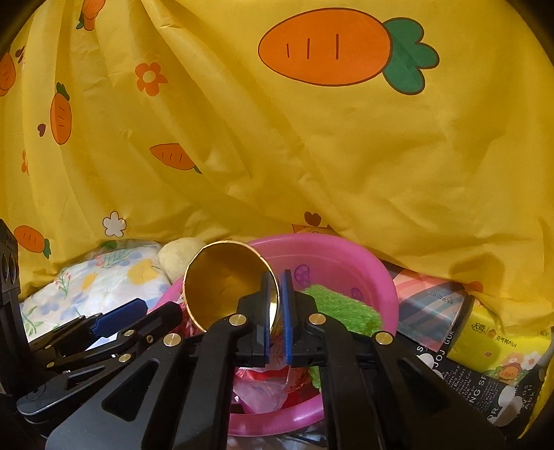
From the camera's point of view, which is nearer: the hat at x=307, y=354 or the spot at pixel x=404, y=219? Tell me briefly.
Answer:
I don't see the hat anywhere in the frame.
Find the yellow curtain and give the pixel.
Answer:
x=311, y=155
